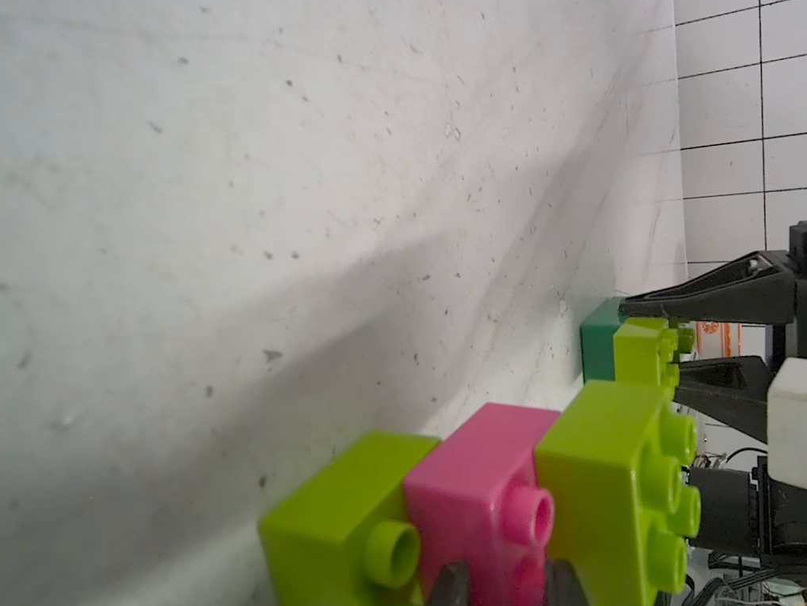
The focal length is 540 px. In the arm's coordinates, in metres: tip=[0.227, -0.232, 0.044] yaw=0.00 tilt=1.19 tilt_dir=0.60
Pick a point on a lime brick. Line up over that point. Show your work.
Lime brick: at (610, 494)
Going straight down, the gripper lands at: (481, 582)
Error right in the image ≈ 0.009 m
Error up in the image ≈ 0.015 m
Image right, in the arm's axes = (cos(yaw), sin(yaw)) = (cos(0.00), sin(0.00)) = (1.000, 0.000)
Image up, in the arm's axes = (-sin(yaw), cos(yaw)) = (0.000, 1.000)
Move = error right * image right + error up * image up = 0.009 * (1.000, 0.000) + 0.015 * (0.000, 1.000) = (0.009, 0.015) m
Target = tip + move = (0.227, -0.232) + (0.009, 0.015) = (0.236, -0.217) m
Distance to move = sqrt(0.009^2 + 0.015^2) = 0.017 m
Already lined up (within 0.02 m)? 0.017 < 0.02, so yes
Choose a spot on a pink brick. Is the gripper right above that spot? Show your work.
Pink brick: at (477, 504)
Going straight down, the gripper lands at: (481, 582)
Error right in the image ≈ -0.008 m
Error up in the image ≈ 0.015 m
Image right, in the arm's axes = (cos(yaw), sin(yaw)) = (cos(0.00), sin(0.00)) = (1.000, 0.000)
Image up, in the arm's axes = (-sin(yaw), cos(yaw)) = (0.000, 1.000)
Move = error right * image right + error up * image up = -0.008 * (1.000, 0.000) + 0.015 * (0.000, 1.000) = (-0.008, 0.015) m
Target = tip + move = (0.227, -0.232) + (-0.008, 0.015) = (0.219, -0.217) m
Distance to move = sqrt((-0.008)^2 + 0.015^2) = 0.017 m
Lined up (within 0.02 m)? 0.017 < 0.02, so yes
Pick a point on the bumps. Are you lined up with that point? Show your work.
Bumps: at (675, 488)
Going straight down, the gripper lands at: (481, 582)
Error right in the image ≈ 0.022 m
Error up in the image ≈ 0.014 m
Image right, in the arm's axes = (cos(yaw), sin(yaw)) = (cos(0.00), sin(0.00)) = (1.000, 0.000)
Image up, in the arm's axes = (-sin(yaw), cos(yaw)) = (0.000, 1.000)
Move = error right * image right + error up * image up = 0.022 * (1.000, 0.000) + 0.014 * (0.000, 1.000) = (0.022, 0.014) m
Target = tip + move = (0.227, -0.232) + (0.022, 0.014) = (0.249, -0.218) m
Distance to move = sqrt(0.022^2 + 0.014^2) = 0.026 m
Lined up (within 0.02 m)? 0.026 >= 0.02, so no
